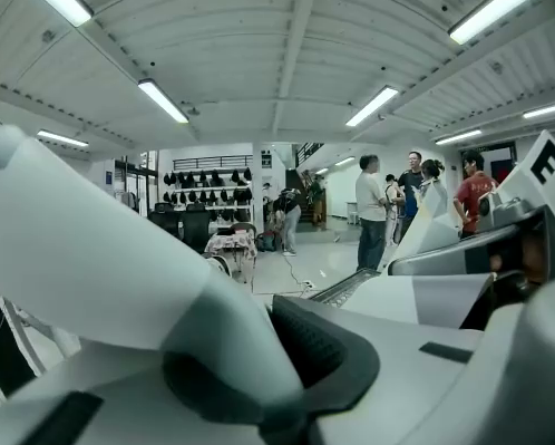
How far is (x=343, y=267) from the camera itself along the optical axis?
2.735 metres

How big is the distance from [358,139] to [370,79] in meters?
2.228

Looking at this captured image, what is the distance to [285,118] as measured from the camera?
324.6 cm

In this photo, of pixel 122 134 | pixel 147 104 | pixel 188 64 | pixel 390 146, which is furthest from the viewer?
pixel 390 146

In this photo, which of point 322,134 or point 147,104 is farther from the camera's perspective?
point 322,134

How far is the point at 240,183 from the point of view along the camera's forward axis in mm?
3348

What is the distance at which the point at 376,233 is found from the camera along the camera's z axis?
2013mm

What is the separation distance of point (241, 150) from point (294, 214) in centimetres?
237.1

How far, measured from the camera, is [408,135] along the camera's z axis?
3374 mm

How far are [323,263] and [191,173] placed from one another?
310.6 cm

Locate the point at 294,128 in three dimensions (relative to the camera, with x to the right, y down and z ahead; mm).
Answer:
(449, -2274, 3747)

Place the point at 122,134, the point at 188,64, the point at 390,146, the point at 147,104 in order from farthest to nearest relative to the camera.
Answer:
the point at 390,146, the point at 122,134, the point at 147,104, the point at 188,64

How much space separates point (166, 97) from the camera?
156.0 cm

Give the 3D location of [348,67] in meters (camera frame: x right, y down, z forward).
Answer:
(1.001, -2.055, 1.666)

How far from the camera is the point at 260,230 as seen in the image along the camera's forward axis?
12.983 ft

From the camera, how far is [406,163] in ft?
11.652

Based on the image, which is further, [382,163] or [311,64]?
[382,163]

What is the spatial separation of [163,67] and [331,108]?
114.57 inches

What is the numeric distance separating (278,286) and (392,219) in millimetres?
3429

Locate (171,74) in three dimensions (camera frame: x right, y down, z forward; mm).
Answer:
(-1397, -1983, 1506)

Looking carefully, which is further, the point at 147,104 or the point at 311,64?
the point at 147,104

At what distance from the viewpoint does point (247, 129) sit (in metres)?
3.695

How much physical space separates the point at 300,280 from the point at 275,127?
3.041 meters
